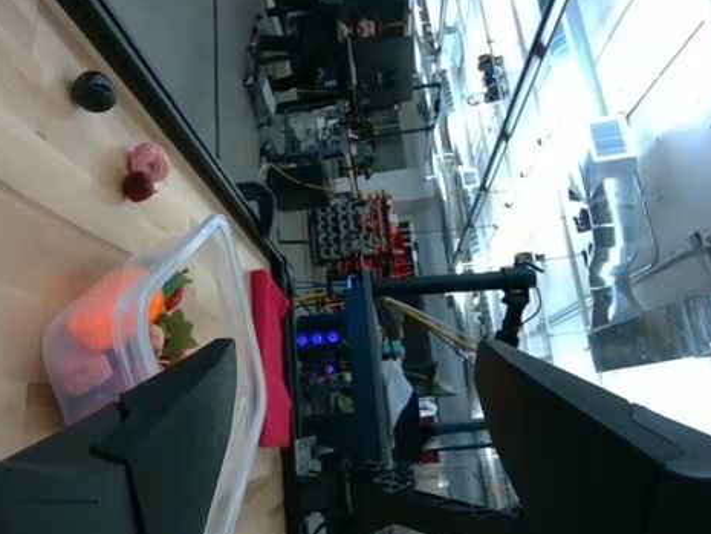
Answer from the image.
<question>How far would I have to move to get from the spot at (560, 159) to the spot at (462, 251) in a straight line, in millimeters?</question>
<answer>1110 millimeters</answer>
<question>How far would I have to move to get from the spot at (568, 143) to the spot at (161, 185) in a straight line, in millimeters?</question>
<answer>4259 millimeters</answer>
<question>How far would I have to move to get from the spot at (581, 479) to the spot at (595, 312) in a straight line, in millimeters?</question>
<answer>4307 millimeters</answer>
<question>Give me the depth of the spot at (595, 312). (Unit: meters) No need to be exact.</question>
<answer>3.97 meters</answer>
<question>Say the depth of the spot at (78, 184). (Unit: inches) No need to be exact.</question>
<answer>12 inches</answer>
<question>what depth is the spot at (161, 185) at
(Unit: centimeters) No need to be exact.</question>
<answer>41 centimeters</answer>
